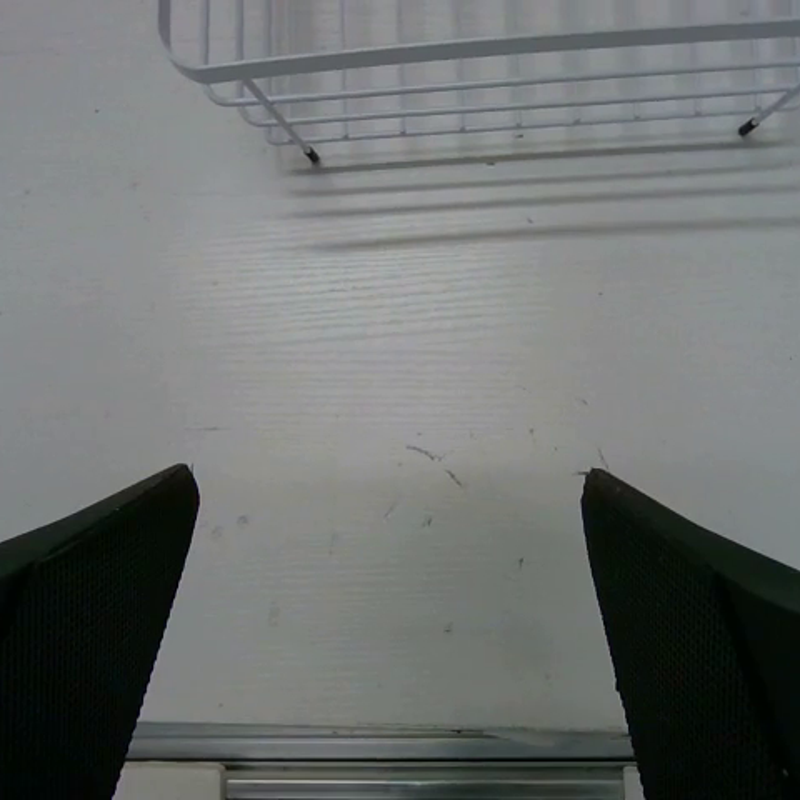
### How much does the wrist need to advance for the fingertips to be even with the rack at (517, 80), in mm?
282 millimeters forward.

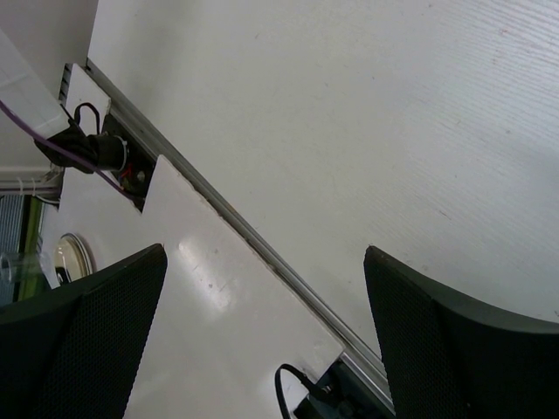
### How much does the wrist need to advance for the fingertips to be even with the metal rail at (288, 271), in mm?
128 millimeters forward.

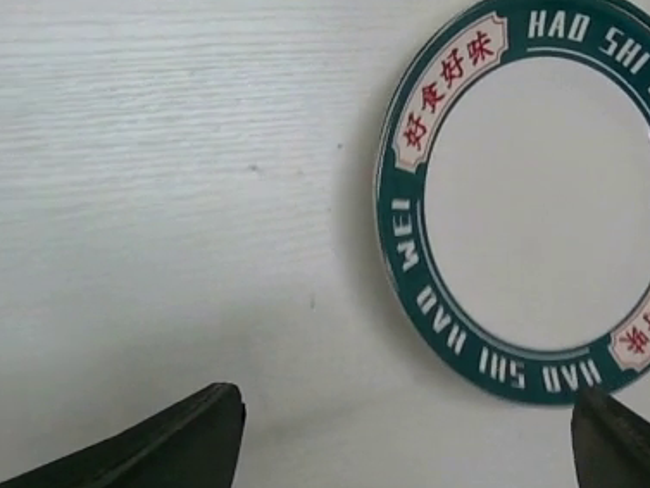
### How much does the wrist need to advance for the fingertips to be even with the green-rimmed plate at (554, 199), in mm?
172 millimeters forward.

